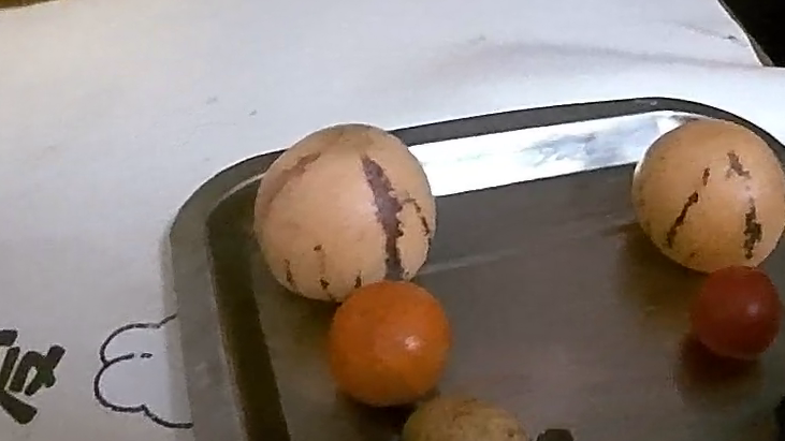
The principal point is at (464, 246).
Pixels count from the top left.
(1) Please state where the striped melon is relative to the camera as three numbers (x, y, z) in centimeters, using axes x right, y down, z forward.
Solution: (-2.9, -0.8, 19.0)
